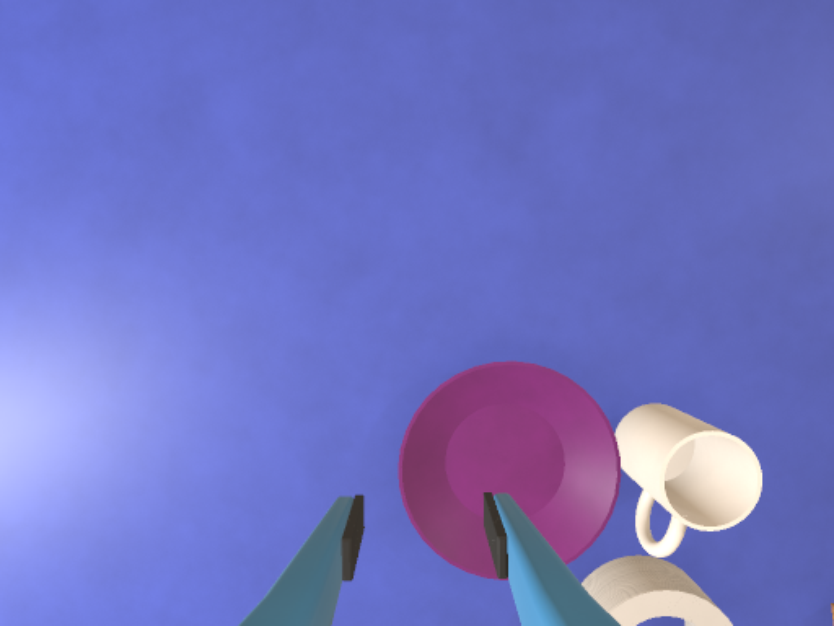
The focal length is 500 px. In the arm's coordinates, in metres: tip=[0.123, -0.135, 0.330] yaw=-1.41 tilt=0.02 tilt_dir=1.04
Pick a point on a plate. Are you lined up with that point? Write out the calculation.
Plate: pixel (509, 452)
Spot straight below the gripper: (425, 365)
Offset right in the image ≈ 0.067 m
Offset up in the image ≈ -0.071 m
Image right, in the arm's axes = (cos(yaw), sin(yaw)) = (cos(-1.41), sin(-1.41)) = (0.160, -0.987)
Image up, in the arm's axes = (-sin(yaw), cos(yaw)) = (0.987, 0.160)
Move = offset right × image right + offset up × image up = 0.067 × (0.160, -0.987) + (-0.071) × (0.987, 0.160) = (-0.059, -0.077) m
Target = tip + move = (0.123, -0.135) + (-0.059, -0.077) = (0.064, -0.212) m
Length of the move = √((-0.059)² + (-0.077)²) = 0.097 m
Lined up (within 0.02 m)? 0.097 ≥ 0.02, so no
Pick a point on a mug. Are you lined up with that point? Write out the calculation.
Mug: pixel (693, 476)
Spot straight below the gripper: (425, 365)
Offset right in the image ≈ 0.206 m
Offset up in the image ≈ -0.086 m
Image right, in the arm's axes = (cos(yaw), sin(yaw)) = (cos(-1.41), sin(-1.41)) = (0.160, -0.987)
Image up, in the arm's axes = (-sin(yaw), cos(yaw)) = (0.987, 0.160)
Move = offset right × image right + offset up × image up = 0.206 × (0.160, -0.987) + (-0.086) × (0.987, 0.160) = (-0.052, -0.217) m
Target = tip + move = (0.123, -0.135) + (-0.052, -0.217) = (0.071, -0.352) m
Length of the move = √((-0.052)² + (-0.217)²) = 0.223 m
Lined up (within 0.02 m)? 0.223 ≥ 0.02, so no
